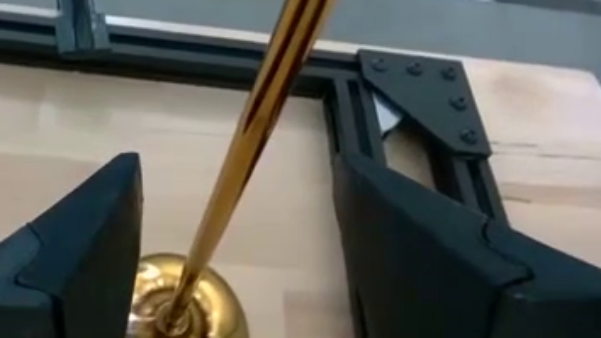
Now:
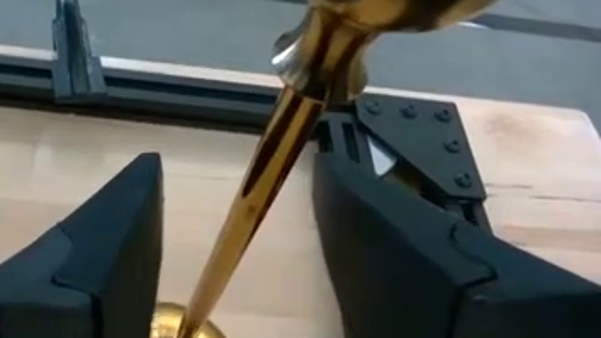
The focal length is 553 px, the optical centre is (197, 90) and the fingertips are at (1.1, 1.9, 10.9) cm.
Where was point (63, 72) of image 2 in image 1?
[67, 28]
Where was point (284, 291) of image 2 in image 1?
[286, 245]
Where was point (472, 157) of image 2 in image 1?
[478, 114]
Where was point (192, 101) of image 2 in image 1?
[196, 57]
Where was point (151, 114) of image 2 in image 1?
[156, 71]
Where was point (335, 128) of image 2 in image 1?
[340, 87]
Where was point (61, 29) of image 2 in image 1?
out of view
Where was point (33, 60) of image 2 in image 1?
[36, 17]
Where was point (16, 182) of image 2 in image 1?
[21, 138]
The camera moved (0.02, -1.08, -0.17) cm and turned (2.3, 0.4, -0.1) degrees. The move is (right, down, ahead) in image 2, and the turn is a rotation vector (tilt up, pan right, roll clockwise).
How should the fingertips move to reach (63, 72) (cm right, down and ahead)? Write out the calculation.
Same point in image 1: (67, 28)
Lens distortion: small
Corrected for the turn = (67, 28) rotated by (-2.3, -0.4, 0.1) degrees = (63, 50)
Parallax in y = 50 - 72 = -22 px
Pixels from centre = 50 - 90 = -40 px
Depth = (focal length * move down - pixels from centre * move ahead) / parallax = (553 * (-1.08) - (-40) * (-0.17)) / (-22) = (-597.24 - 6.8) / (-22) = -604.04 / (-22) = 27.5 cm
Right of the camera = (x - centre x) * depth / focal length = (63 - 197) * 27.5 / 553 = -6.7 cm
Down from the camera = (y - centre y) * depth / focal length = (72 - 90) * 27.5 / 553 = -0.9 cm
From the fingertips = (right, down, depth) - fingertips = (-6.7, -0.9, 27.5) - (1.1, 1.9, 10.9) = (-7.8, -2.8, 16.6) cm
Between the fingers? no
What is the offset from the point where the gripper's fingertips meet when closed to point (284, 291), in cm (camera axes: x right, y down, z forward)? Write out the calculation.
Same point in image 1: (286, 245)
Lens distortion: small
Corrected for the turn = (286, 245) rotated by (-2.3, -0.4, 0.1) degrees = (283, 269)
Parallax in y = 269 - 291 = -22 px
Pixels from centre = 269 - 90 = 179 px
Depth = (focal length * move down - pixels from centre * move ahead) / parallax = (553 * (-1.08) - 179 * (-0.17)) / (-22) = (-597.24 - (-30.43)) / (-22) = -566.81 / (-22) = 25.8 cm
Right of the camera = (x - centre x) * depth / focal length = (284 - 197) * 25.8 / 553 = 4.1 cm
Down from the camera = (y - centre y) * depth / focal length = (291 - 90) * 25.8 / 553 = 9.4 cm
From the fingertips = (right, down, depth) - fingertips = (4.1, 9.4, 25.8) - (1.1, 1.9, 10.9) = (3.0, 7.5, 14.9) cm
Between the fingers? no
